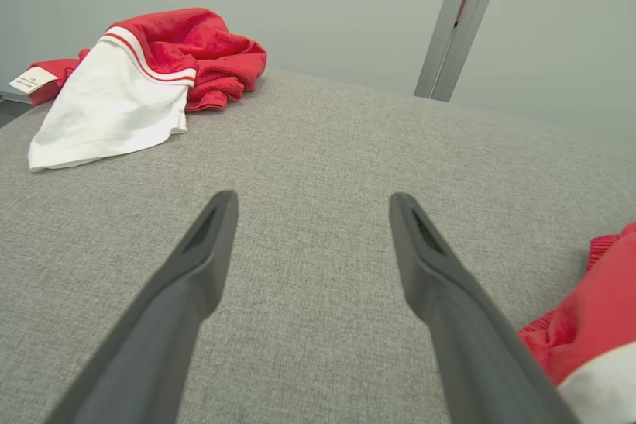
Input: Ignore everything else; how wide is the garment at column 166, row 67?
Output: 9.8 cm.
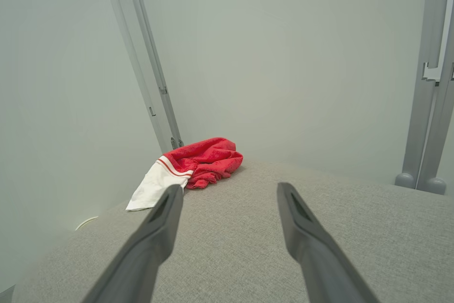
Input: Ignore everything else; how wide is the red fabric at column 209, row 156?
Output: 12.2 cm.
